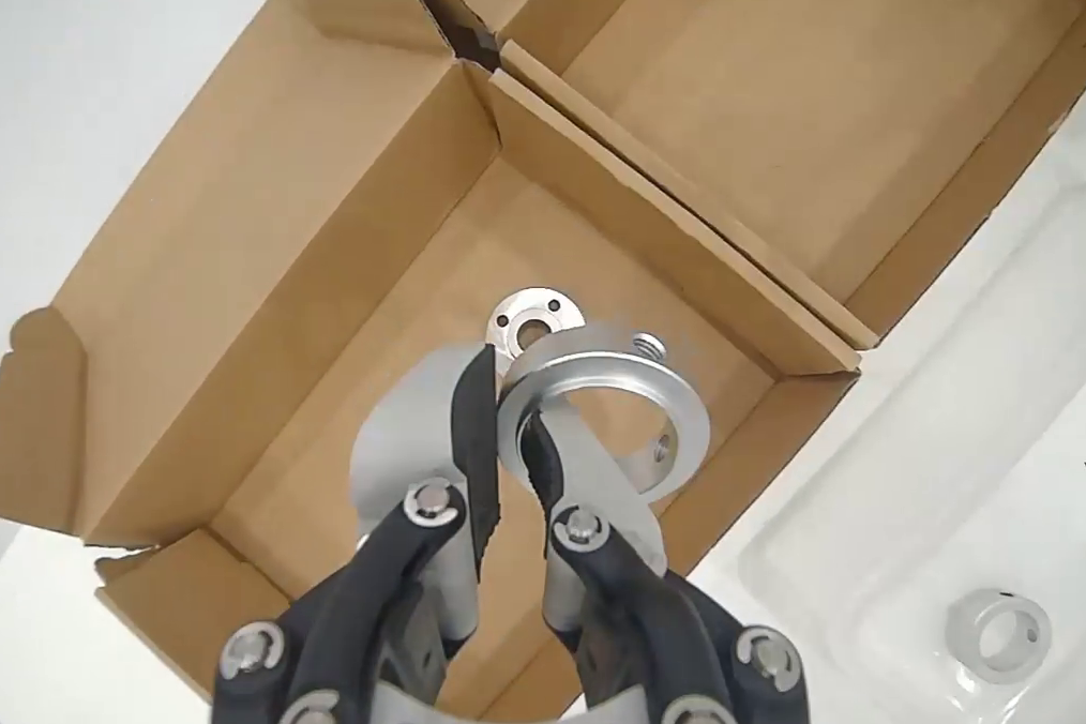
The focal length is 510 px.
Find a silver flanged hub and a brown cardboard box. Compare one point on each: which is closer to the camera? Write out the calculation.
Silver flanged hub: at (540, 311), depth ≈ 27.9 cm
Brown cardboard box: at (340, 212), depth ≈ 24.0 cm
Compare the depths: 24.0 < 27.9
Closer: brown cardboard box
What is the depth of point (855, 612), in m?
0.276
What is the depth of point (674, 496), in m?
0.283
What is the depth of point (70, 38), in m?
1.070
